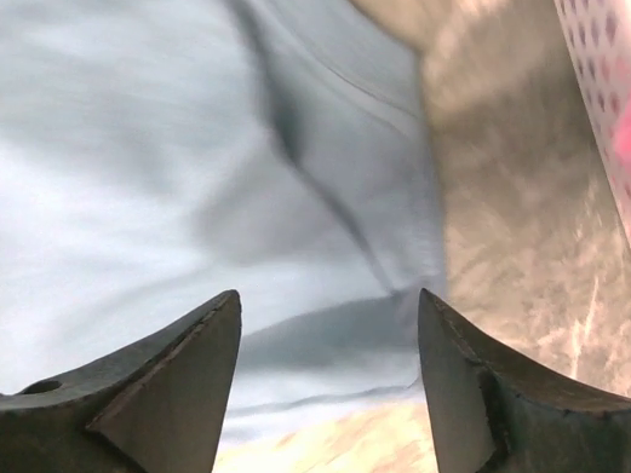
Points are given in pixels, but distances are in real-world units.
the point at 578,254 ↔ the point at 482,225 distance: 1.8 inches
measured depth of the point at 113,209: 7.8 inches
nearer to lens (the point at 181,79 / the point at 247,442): the point at 181,79
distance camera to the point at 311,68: 7.1 inches
